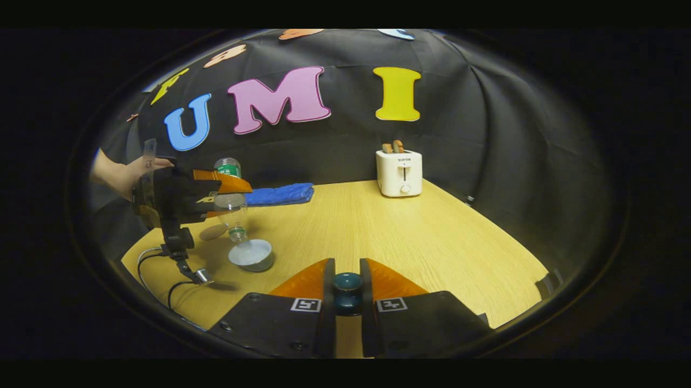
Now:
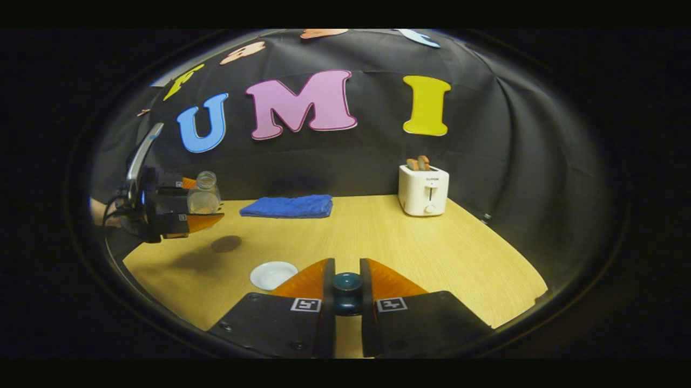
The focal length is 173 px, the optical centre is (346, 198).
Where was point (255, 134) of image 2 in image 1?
[236, 130]
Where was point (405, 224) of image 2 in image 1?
[384, 206]
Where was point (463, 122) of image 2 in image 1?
[436, 107]
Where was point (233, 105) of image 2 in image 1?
[216, 104]
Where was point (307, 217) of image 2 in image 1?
[289, 203]
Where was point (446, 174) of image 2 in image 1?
[418, 155]
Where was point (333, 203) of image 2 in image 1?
[315, 190]
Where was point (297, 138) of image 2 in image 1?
[275, 131]
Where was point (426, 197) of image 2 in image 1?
[401, 177]
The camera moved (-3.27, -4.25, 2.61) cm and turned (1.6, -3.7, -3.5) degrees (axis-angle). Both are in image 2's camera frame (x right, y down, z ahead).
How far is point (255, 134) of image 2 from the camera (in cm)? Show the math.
Match in image 1: (236, 130)
Lens distortion: too large to triangulate
Estimated depth ≈ 53.0 cm
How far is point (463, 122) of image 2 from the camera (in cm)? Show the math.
Match in image 1: (436, 107)
Lens distortion: too large to triangulate
Estimated depth ≈ 47.6 cm
